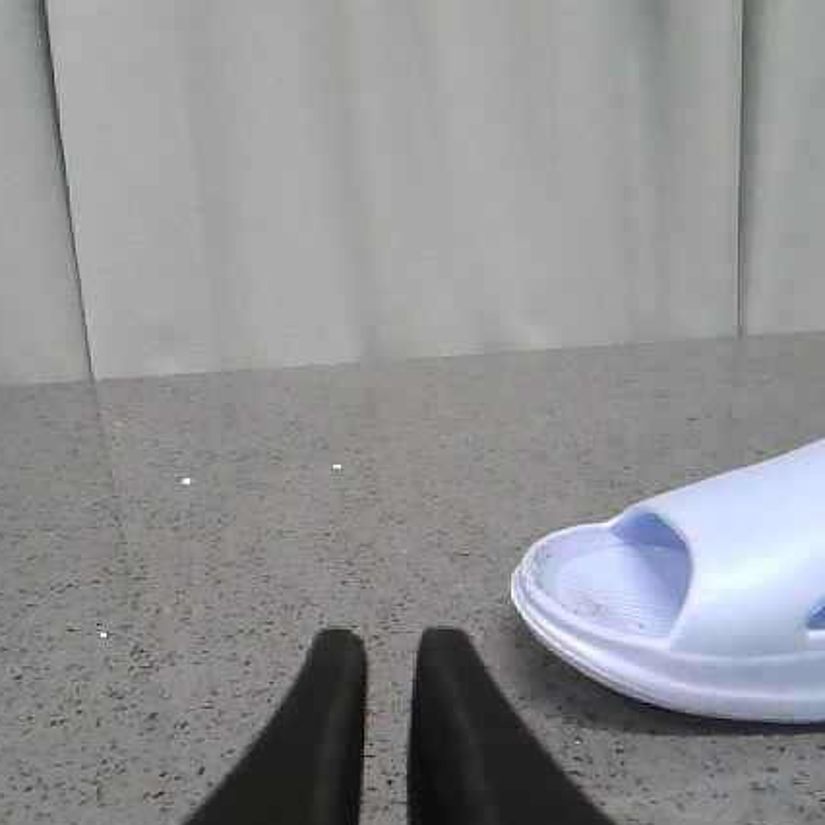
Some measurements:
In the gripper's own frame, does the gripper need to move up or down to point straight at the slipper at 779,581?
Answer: Down.
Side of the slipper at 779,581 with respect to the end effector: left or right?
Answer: Right.
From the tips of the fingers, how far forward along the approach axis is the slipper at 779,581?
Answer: 0.130 m.
